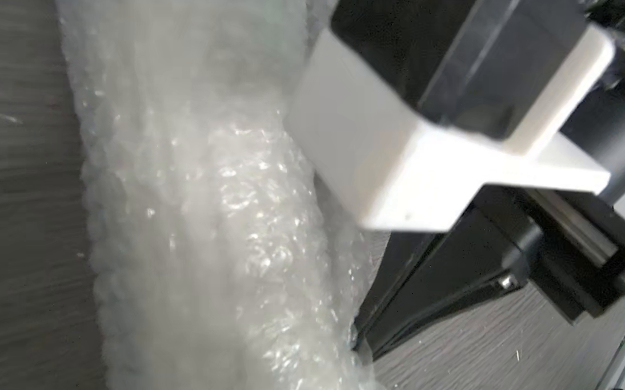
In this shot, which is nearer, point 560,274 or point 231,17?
point 560,274

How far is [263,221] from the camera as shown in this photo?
0.424 ft

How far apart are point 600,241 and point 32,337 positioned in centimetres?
18.1

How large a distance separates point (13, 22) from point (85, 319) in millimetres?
101

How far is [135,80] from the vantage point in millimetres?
128

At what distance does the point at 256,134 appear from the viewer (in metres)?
0.13

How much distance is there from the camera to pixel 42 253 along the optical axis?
0.502ft

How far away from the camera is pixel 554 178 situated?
8.2 cm

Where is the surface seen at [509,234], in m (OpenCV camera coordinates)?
(0.060, 0.011, 0.107)

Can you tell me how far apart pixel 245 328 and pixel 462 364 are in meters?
0.20

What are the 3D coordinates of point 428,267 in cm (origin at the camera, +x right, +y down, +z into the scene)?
(4.0, 2.3, 12.5)

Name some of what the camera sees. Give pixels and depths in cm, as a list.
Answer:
- wrap [247,260]: 12.6 cm

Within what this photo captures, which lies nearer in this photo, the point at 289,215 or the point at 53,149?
the point at 289,215

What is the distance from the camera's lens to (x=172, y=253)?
12.5cm

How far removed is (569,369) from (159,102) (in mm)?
439

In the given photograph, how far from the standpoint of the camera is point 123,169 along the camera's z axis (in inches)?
5.03

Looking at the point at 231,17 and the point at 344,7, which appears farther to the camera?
the point at 231,17

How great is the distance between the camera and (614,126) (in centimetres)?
10.7
